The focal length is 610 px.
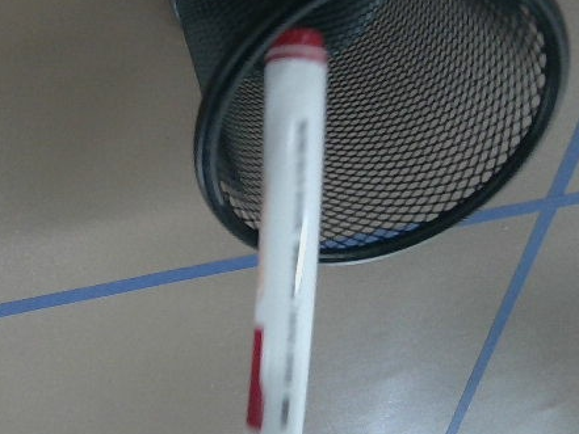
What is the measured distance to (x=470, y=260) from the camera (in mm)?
378

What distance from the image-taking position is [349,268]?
35.5 cm

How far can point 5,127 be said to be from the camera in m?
0.235

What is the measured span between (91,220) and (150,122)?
62 millimetres

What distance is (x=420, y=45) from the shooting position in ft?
0.681

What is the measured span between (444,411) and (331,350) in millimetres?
168

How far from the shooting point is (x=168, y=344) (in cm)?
36.3

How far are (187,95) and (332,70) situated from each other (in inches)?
2.34

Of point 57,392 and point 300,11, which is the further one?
point 57,392

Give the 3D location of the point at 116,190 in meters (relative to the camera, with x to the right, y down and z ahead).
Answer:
(-0.079, -0.012, 0.272)

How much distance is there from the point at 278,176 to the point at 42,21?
135mm

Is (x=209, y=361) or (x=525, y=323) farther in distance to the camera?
(x=525, y=323)

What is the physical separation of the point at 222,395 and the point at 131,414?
0.063 metres

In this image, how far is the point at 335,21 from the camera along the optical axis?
234 millimetres

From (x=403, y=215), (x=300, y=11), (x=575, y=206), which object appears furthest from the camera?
(x=575, y=206)

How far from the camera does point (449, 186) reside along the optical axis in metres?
0.186

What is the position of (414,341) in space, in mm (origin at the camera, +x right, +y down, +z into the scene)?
(86, 87, 431)

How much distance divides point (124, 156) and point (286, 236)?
155 mm

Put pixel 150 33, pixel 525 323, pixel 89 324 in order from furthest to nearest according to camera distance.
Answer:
pixel 525 323 > pixel 89 324 > pixel 150 33

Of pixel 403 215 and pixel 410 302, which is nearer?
pixel 403 215

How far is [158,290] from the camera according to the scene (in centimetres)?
32.7

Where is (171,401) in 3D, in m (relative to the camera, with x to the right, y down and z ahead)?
(-0.080, 0.126, 0.410)

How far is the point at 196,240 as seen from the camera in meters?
0.308
